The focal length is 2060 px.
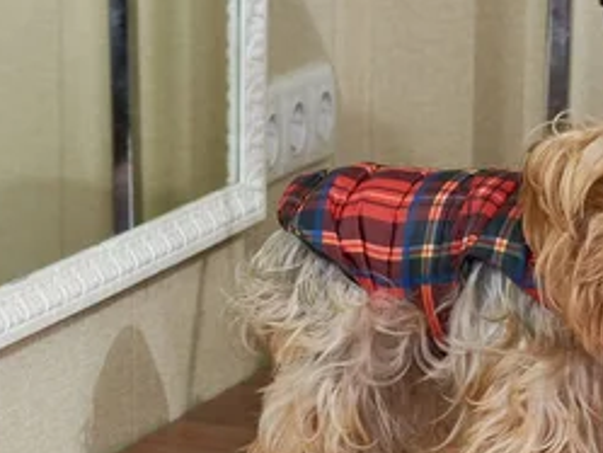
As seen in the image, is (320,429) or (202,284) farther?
(202,284)

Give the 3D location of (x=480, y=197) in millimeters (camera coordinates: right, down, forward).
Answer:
(132, -21, 1513)

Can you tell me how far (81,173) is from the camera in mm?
1691

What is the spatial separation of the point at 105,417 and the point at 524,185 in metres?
0.49

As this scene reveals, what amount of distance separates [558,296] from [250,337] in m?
0.55

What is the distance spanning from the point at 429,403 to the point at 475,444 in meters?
0.14

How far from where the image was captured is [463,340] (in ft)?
4.96

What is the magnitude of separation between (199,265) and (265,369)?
0.71ft

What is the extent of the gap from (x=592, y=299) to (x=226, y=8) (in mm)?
616

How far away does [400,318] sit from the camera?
1.55 meters

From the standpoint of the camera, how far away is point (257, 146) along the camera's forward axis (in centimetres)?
193

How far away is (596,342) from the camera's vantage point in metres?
1.42

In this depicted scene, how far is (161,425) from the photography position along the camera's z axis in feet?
6.10

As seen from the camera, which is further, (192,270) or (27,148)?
(192,270)

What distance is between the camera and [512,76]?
6.90 feet

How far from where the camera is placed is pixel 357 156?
219 centimetres

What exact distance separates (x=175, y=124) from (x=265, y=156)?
152 mm

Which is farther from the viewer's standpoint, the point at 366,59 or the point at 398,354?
the point at 366,59

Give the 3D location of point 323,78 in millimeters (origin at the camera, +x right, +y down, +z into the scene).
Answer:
(22, -152, 2117)

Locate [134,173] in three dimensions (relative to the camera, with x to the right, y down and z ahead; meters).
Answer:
(-0.14, -0.05, 1.78)

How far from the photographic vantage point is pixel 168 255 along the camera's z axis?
1.80 metres
